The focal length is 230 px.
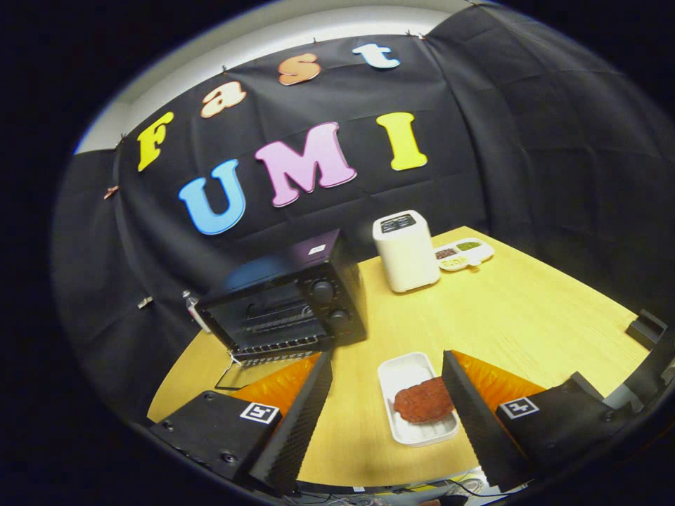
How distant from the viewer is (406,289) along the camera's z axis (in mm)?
508

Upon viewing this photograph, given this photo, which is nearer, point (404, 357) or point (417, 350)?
point (404, 357)

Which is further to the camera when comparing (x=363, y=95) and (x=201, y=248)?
(x=201, y=248)

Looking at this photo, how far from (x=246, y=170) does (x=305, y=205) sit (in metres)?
0.32

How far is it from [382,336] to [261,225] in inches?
29.07

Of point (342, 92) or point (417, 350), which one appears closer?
point (417, 350)

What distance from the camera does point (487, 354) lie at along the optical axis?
25.3cm

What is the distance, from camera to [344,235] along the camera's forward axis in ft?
1.93

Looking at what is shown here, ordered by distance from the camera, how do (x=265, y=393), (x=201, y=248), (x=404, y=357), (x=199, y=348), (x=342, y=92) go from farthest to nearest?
(x=201, y=248) → (x=342, y=92) → (x=199, y=348) → (x=404, y=357) → (x=265, y=393)

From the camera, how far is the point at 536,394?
4.8 cm

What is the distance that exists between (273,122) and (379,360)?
3.384 feet

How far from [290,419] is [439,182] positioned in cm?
105.5

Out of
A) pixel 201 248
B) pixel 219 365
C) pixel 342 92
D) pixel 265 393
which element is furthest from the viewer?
pixel 201 248

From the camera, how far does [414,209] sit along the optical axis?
3.074 feet

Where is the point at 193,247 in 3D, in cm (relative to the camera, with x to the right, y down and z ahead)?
(-68.9, -3.6, 93.2)

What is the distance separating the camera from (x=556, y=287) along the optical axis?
0.28m

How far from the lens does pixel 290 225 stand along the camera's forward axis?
0.94 metres

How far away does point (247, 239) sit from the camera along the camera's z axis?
944 millimetres

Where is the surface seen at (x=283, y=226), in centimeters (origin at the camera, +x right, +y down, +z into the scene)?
(-22.6, -12.5, 93.8)

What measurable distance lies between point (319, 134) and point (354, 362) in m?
0.92

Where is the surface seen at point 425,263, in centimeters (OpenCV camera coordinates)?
(19.4, 2.7, 48.1)

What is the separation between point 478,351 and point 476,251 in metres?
0.35

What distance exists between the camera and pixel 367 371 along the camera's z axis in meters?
0.33
